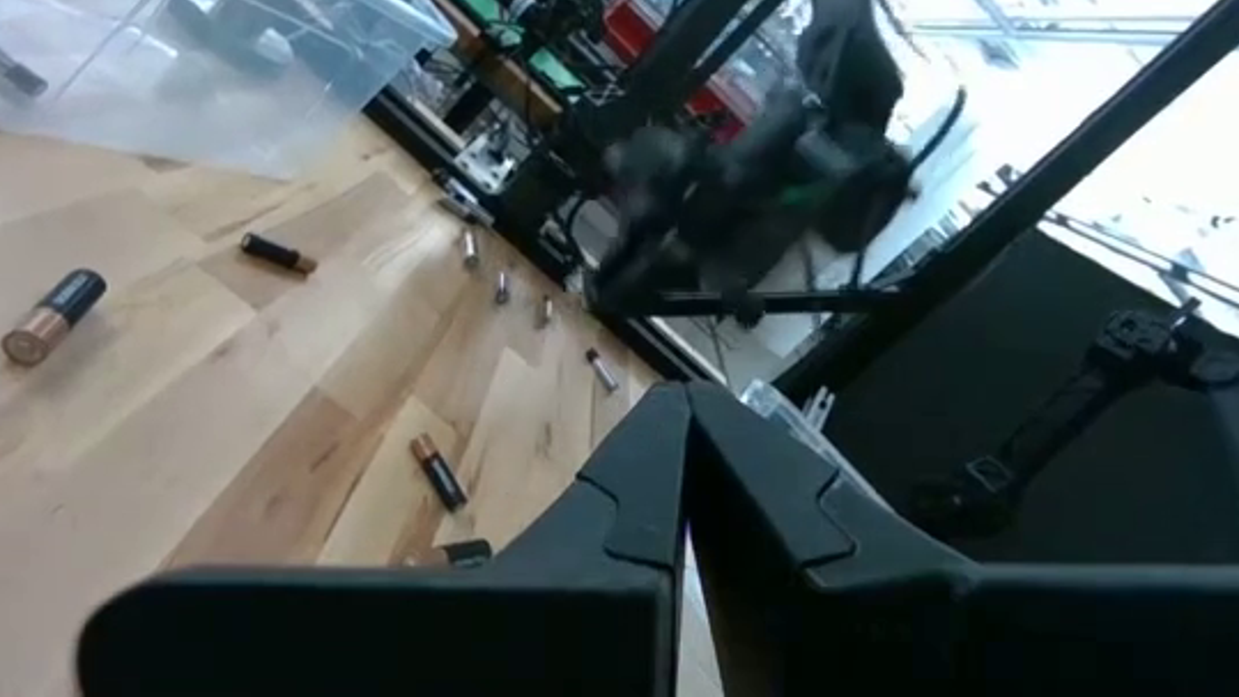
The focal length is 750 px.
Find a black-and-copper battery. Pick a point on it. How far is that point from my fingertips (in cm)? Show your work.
Where the fingertips would meet: at (692, 419), depth ≈ 11.0 cm
Black-and-copper battery: at (44, 327), depth ≈ 26.7 cm
Forward = object depth - fingertip depth = 26.7 - 11.0 = 15.7 cm
Right of the fingertips ≈ -22.0 cm
Down from the fingertips ≈ -0.5 cm
Total distance = √(forward² + right² + down²) = √(15.7² + (-22.0)² + (-0.5)²) = 27.0 cm
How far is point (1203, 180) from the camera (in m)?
3.886
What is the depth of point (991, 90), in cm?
482.2
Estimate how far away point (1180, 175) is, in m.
4.007
